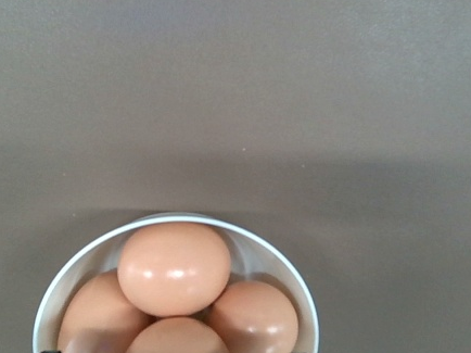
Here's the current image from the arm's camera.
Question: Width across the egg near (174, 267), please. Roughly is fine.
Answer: 5 cm

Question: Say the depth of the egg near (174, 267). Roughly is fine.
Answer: 16 cm

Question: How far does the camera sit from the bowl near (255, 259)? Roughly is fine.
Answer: 19 cm

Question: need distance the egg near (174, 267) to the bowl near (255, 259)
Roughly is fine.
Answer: 5 cm

